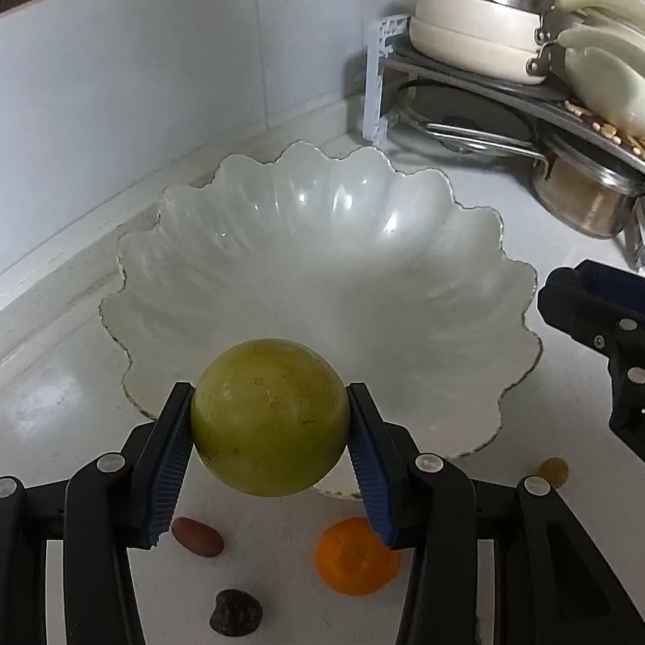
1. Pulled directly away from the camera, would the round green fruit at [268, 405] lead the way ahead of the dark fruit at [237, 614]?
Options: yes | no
no
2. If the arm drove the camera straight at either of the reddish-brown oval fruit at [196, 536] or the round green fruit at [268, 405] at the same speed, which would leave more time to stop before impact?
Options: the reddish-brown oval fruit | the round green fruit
the reddish-brown oval fruit
